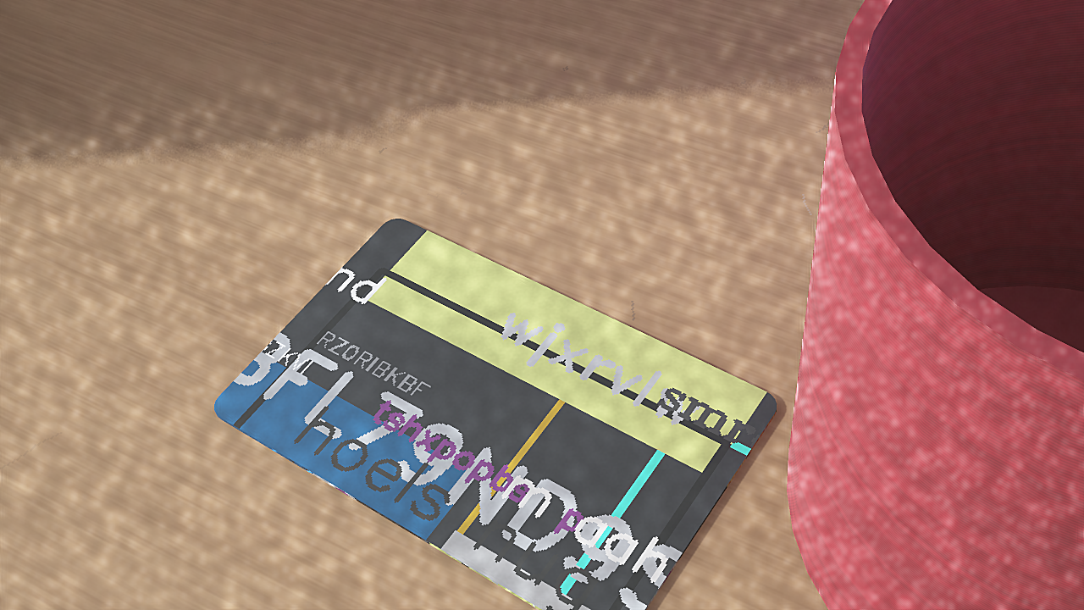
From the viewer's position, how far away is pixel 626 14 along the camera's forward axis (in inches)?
11.43

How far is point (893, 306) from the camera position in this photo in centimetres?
14.0

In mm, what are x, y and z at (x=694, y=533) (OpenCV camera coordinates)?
(24, 37, 208)

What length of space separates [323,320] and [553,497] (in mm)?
58

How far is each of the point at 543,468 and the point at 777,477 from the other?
3.9 cm

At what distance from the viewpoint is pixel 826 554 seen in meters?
0.191

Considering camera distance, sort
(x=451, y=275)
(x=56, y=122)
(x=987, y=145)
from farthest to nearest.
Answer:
(x=56, y=122)
(x=451, y=275)
(x=987, y=145)

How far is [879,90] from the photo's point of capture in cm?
17.0

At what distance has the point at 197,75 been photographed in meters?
0.289

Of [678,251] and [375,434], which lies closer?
[375,434]

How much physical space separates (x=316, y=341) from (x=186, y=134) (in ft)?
0.222

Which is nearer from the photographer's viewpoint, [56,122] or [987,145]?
[987,145]

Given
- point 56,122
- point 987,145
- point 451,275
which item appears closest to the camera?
point 987,145

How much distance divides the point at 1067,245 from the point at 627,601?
9.6cm

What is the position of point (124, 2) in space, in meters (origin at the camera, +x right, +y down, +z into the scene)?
(-0.099, -0.072, 0.308)

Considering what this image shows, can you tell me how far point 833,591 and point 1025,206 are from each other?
2.82 inches

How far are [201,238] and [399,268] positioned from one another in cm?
4.2

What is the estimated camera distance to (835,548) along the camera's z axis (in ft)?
0.610

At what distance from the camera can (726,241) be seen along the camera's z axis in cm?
24.7

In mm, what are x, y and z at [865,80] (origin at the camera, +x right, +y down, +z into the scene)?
(40, -28, 160)

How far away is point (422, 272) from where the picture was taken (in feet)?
0.811

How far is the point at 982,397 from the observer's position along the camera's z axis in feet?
0.440

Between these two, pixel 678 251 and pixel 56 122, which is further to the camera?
pixel 56 122
